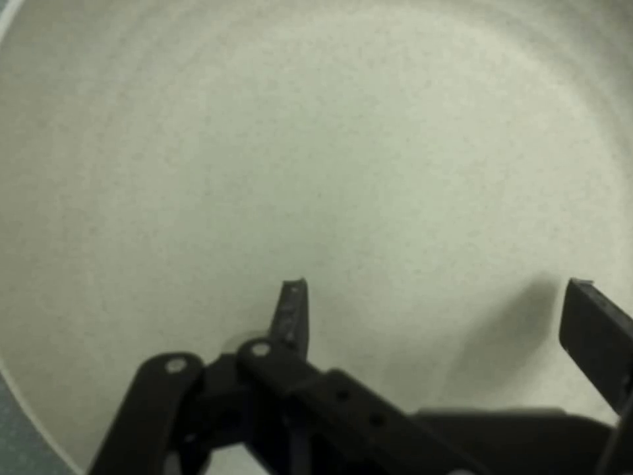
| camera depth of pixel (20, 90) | 145 millimetres. |
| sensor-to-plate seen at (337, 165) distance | 161 millimetres. |
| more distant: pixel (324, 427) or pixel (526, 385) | Pixel (526, 385). |
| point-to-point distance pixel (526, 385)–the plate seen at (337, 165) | 110 millimetres. |
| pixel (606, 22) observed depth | 133 millimetres. |
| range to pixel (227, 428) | 116 millimetres. |
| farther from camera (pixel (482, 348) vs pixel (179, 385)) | Pixel (482, 348). |
